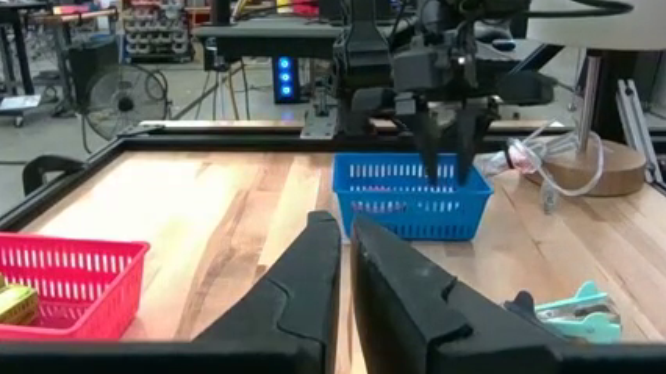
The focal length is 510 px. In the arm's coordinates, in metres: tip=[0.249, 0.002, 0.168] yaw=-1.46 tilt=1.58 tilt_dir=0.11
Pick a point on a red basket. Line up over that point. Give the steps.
Red basket: at (75, 273)
Where the gripper would land: below the image
Gap right in the image ~ -0.199 m
Gap up in the image ~ 0.256 m
Image right, in the arm's axes = (cos(yaw), sin(yaw)) = (cos(-1.46), sin(-1.46)) = (0.111, -0.994)
Image up, in the arm's axes = (-sin(yaw), cos(yaw)) = (0.994, 0.111)
Move = gap right * image right + gap up * image up = -0.199 * (0.111, -0.994) + 0.256 * (0.994, 0.111) = (0.232, 0.226) m
Target = tip + move = (0.249, 0.002) + (0.232, 0.226) = (0.481, 0.228) m
Length of the move = sqrt(0.232**2 + 0.226**2) = 0.324 m
Lined up before moving (within 0.02 m)? 0.324 >= 0.02, so no
